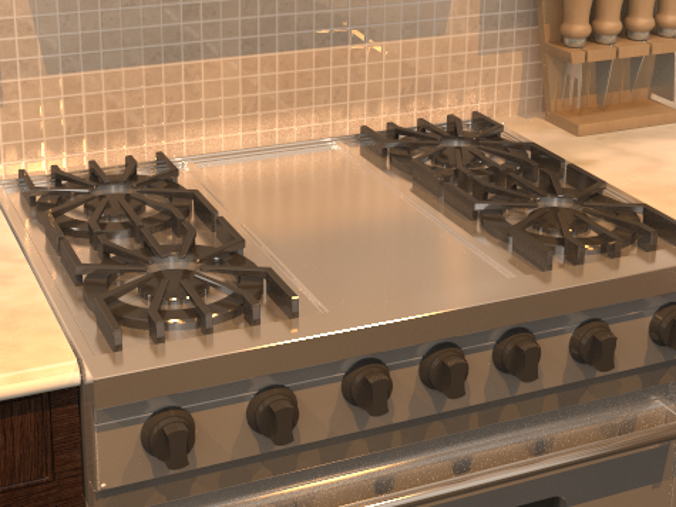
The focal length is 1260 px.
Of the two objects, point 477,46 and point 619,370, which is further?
point 477,46

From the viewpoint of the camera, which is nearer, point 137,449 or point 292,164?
point 137,449

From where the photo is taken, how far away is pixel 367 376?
5.11ft

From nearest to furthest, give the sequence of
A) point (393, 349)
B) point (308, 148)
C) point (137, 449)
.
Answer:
point (137, 449) < point (393, 349) < point (308, 148)

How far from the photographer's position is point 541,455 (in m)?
1.82

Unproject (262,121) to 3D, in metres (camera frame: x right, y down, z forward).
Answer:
(-0.13, -0.22, 2.13)

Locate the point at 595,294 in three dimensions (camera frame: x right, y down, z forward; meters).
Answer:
(0.34, 0.05, 1.67)

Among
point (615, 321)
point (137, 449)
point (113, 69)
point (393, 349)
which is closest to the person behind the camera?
point (137, 449)

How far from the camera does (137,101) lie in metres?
2.02

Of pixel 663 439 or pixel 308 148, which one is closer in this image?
pixel 663 439

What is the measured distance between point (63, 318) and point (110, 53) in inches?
22.9

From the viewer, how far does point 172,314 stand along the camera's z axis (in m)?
1.55

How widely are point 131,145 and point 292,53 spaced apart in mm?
313

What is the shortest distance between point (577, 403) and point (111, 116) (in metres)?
0.85

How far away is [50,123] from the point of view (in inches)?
77.8

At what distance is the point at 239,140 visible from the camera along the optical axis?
213 cm

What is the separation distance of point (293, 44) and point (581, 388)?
75 centimetres

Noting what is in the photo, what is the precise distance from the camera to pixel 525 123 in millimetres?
2304

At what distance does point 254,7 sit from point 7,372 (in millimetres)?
845

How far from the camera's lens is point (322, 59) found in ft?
6.99

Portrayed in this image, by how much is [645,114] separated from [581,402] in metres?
0.72

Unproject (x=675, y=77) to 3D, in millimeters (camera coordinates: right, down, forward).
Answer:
(665, -347, 2469)

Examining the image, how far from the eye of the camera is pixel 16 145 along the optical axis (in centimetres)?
197
